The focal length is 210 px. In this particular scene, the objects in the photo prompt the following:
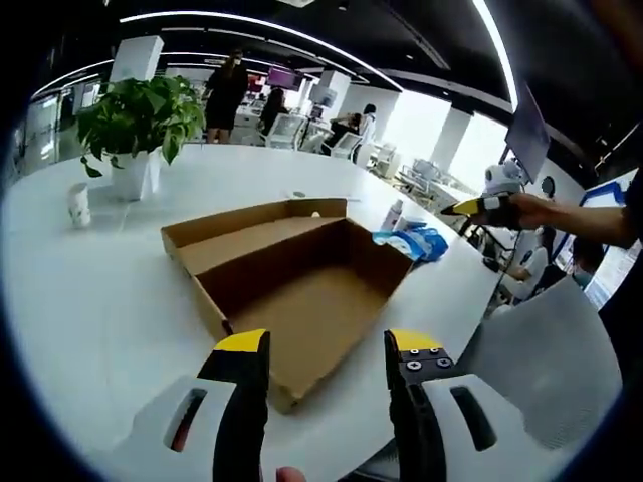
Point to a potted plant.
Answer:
(136, 121)

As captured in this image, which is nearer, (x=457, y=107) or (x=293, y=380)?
(x=293, y=380)

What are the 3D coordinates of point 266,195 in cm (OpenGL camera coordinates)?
(-17.7, 12.3, -57.2)

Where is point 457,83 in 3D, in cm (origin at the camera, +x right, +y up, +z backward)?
(262.2, 317.4, -285.5)

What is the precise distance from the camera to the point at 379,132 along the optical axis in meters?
5.417

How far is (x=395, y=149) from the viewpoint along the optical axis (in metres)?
4.658

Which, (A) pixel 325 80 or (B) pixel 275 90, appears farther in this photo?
(A) pixel 325 80

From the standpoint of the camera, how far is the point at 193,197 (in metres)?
0.443

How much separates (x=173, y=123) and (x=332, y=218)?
437mm

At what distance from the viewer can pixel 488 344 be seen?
301mm

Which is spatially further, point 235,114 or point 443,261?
point 235,114

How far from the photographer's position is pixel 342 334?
0.283 meters

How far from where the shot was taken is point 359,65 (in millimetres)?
4394

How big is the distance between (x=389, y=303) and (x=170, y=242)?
1.231 ft

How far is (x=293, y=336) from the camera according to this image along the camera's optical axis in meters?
0.257

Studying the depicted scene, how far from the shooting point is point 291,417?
16.8 centimetres

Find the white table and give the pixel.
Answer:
(90, 291)

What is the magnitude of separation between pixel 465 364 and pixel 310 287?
13.56 inches

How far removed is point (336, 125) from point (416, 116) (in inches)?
125.94
